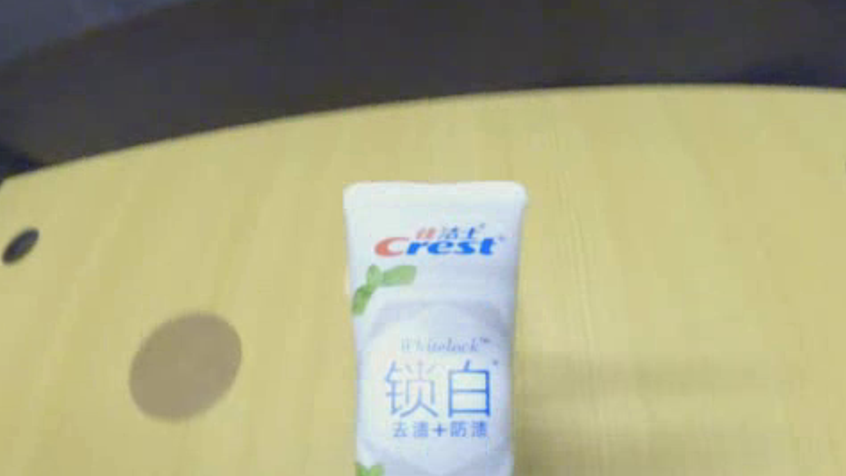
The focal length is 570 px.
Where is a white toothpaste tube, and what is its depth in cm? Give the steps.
Pixel: (432, 232)
Edge pixels: (356, 457), (513, 455)
Size in pixels = √((513 − 356)² + (457 − 455)²) = 157 px
Physical size ≈ 3.3 cm
Distance from the camera = focal length × physical size / size in pixels = 570 × 3.3 / 157 = 12.0 cm
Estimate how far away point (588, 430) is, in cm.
33.2
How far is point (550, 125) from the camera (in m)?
0.522
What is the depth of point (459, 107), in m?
0.559
